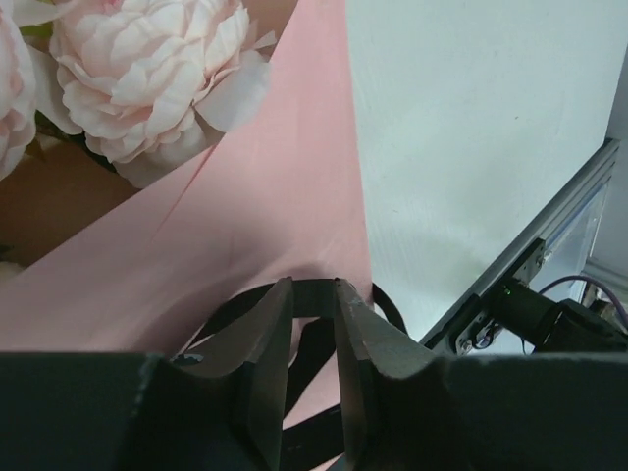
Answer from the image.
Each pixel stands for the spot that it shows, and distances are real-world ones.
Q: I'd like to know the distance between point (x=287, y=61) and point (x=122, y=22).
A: ~5.4 centimetres
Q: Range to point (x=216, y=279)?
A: ~16.9 centimetres
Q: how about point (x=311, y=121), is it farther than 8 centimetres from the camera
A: yes
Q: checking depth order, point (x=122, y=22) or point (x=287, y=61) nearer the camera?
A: point (x=122, y=22)
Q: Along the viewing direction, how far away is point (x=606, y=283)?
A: ~74.5 centimetres
